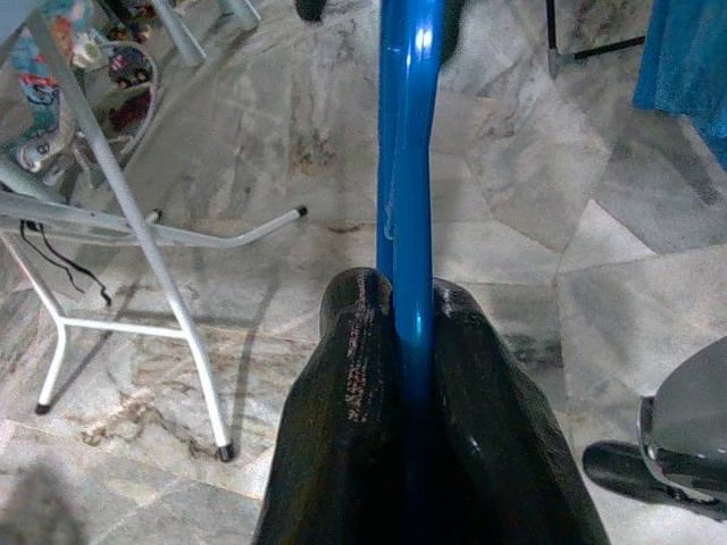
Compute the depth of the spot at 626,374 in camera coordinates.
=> The depth is 74.5 centimeters.
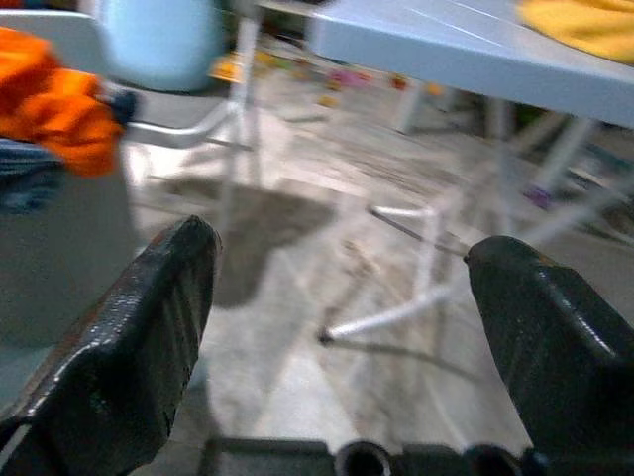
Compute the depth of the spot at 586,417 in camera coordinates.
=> The depth is 6.5 centimeters.
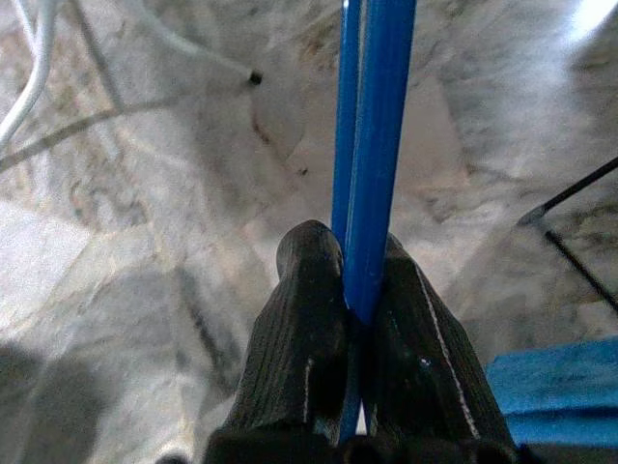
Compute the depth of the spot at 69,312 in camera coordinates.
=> The depth is 69.3 centimeters.
